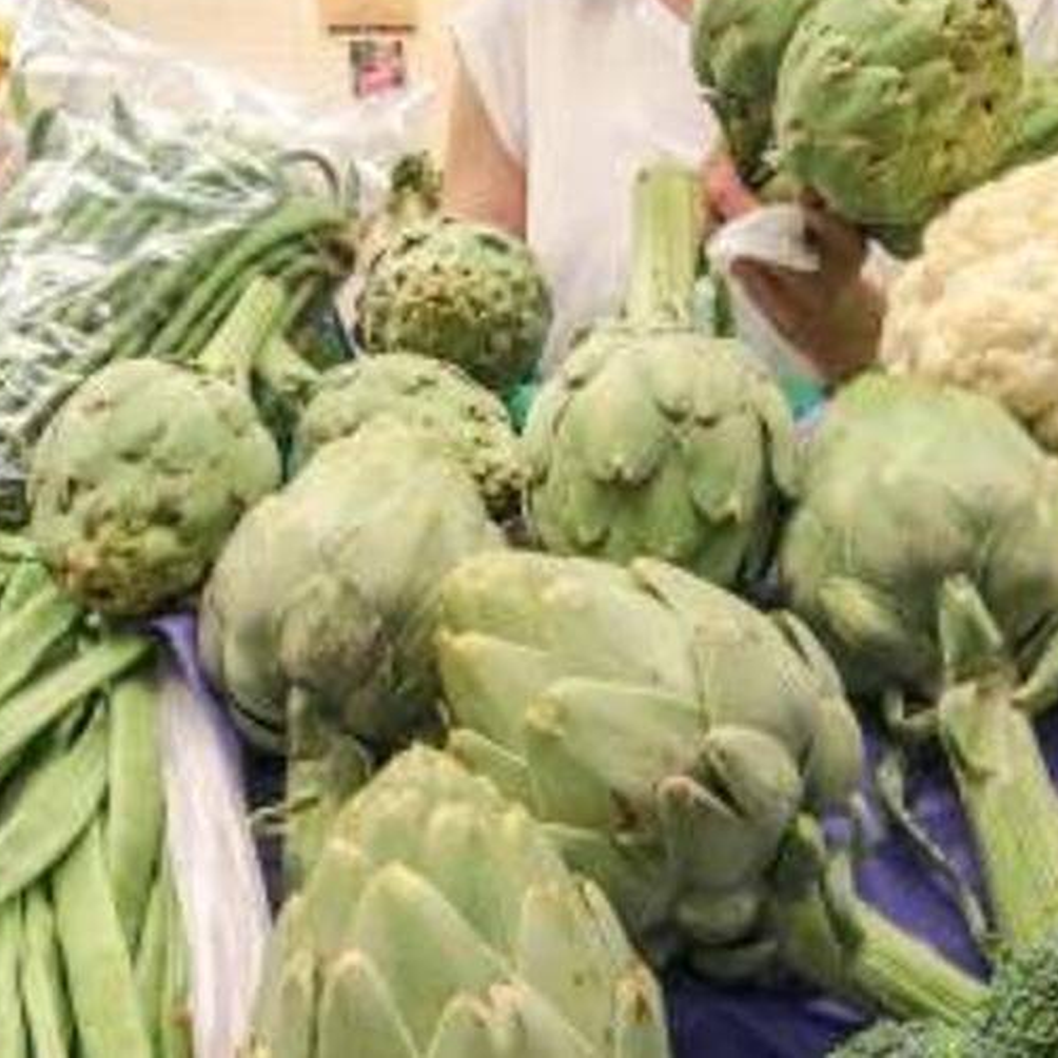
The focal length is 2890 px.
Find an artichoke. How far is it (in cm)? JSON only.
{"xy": [953, 603], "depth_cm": 89.5}
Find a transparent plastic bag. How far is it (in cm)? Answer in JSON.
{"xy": [129, 237], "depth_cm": 118.7}
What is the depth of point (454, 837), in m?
0.77
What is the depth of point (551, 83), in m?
1.77
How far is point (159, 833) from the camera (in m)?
0.96
